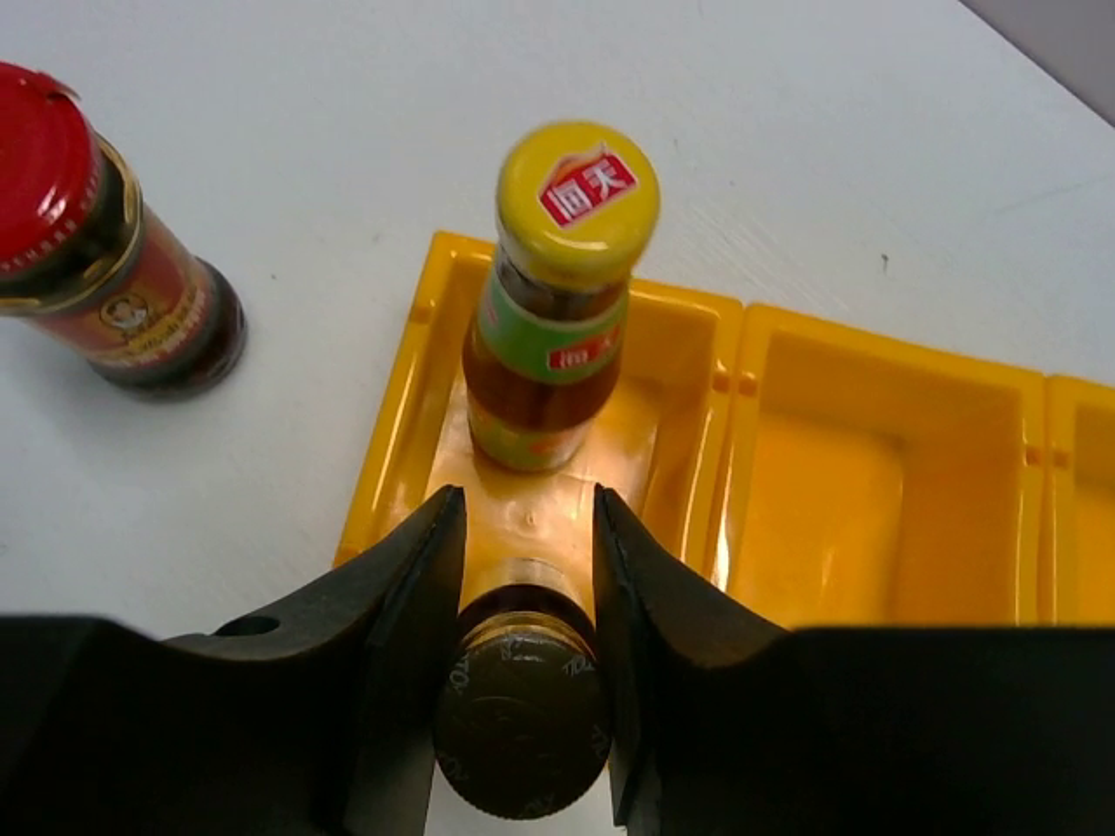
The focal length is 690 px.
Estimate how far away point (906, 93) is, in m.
0.379
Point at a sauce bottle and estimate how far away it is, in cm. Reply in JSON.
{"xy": [558, 296], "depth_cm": 14.7}
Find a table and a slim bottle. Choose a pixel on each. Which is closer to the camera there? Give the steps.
Table: at (871, 105), depth ≈ 37.5 cm
Slim bottle: at (520, 732), depth ≈ 9.8 cm
Compare the depths: 9.8 < 37.5
Answer: slim bottle
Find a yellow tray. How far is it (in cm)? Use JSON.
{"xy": [723, 375], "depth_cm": 24.8}
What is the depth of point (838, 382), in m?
0.279
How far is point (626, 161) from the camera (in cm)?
13.4
